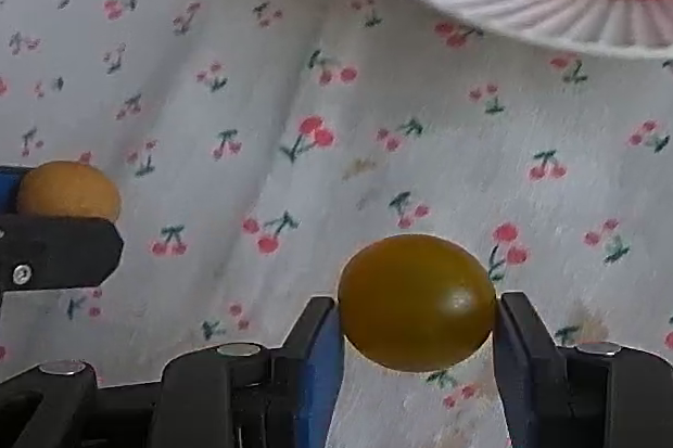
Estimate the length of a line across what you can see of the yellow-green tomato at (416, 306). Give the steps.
Real size: about 2.4 cm
Opposite edges: (416, 234), (416, 371)
Size in pixels = 371 - 234 = 137 px
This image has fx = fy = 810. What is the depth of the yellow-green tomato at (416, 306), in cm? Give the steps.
Depth = focal length * real size / size in pixels = 810 * 2.4 / 137 = 14.2 cm
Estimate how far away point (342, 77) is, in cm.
28.3
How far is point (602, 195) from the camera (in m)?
0.237
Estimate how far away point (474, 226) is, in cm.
23.7
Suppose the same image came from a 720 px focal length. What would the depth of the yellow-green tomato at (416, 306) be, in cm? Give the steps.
Depth = focal length * real size / size in pixels = 720 * 2.4 / 137 = 12.6 cm
